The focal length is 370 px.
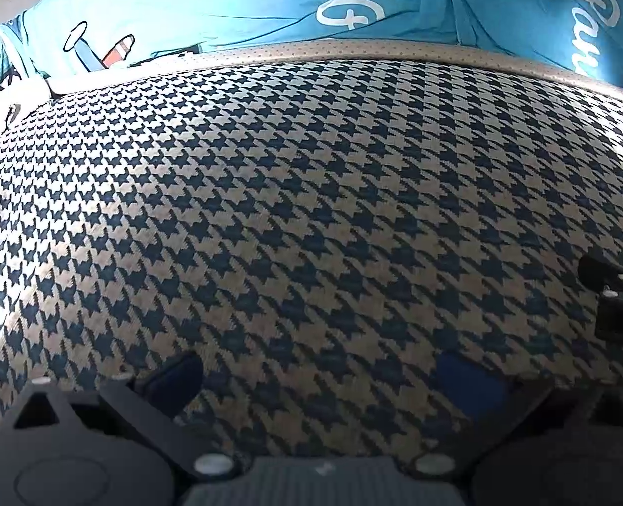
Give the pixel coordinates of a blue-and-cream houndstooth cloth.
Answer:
[315,201]

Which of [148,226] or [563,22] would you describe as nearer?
[148,226]

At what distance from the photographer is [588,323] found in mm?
110

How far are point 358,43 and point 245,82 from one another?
10.6cm

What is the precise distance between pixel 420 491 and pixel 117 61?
0.499 m

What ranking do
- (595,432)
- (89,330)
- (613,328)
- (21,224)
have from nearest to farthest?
(595,432) < (613,328) < (89,330) < (21,224)

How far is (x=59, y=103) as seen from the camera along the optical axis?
332 mm

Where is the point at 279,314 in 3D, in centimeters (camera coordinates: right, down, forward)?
(-1.2, 2.2, 13.4)

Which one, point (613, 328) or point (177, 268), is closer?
point (613, 328)

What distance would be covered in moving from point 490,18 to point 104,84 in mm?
402

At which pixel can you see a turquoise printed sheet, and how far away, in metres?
[241,6], 0.322 metres

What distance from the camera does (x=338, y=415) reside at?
0.108 m

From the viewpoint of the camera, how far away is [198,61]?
0.314 metres

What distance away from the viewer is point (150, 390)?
0.096m

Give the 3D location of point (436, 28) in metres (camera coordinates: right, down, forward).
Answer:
(0.117, -0.216, 0.296)

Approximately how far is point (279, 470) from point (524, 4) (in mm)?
404

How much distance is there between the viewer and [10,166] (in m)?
0.259

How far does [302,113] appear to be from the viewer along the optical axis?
219 mm

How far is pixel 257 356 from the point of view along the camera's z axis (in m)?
0.125
